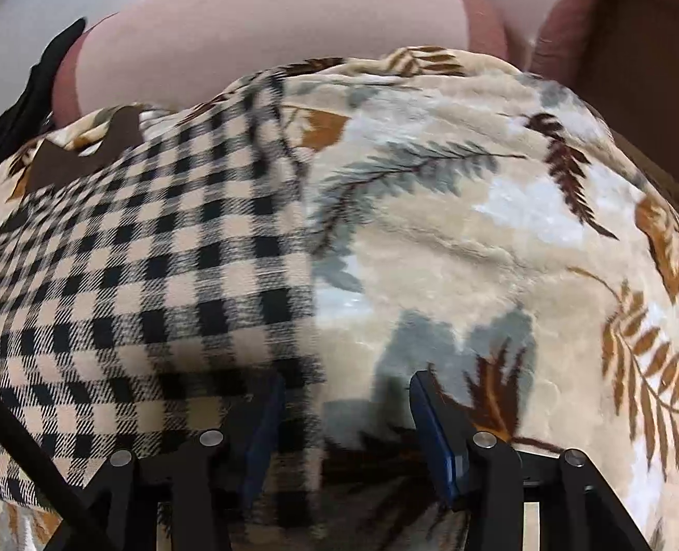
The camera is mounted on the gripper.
From the camera's point of view, is the blanket located at (533, 274) or pixel (605, 178) farther away?
Pixel (605, 178).
What's the spatial distance between the blanket located at (533, 274) and pixel (320, 53)? Use inches.
16.0 in.
Which object, pixel (587, 341) or pixel (540, 248), has more distance to the camera?
Pixel (540, 248).
What depth does the camera see pixel (320, 53) at? Use inches.
14.8 in.
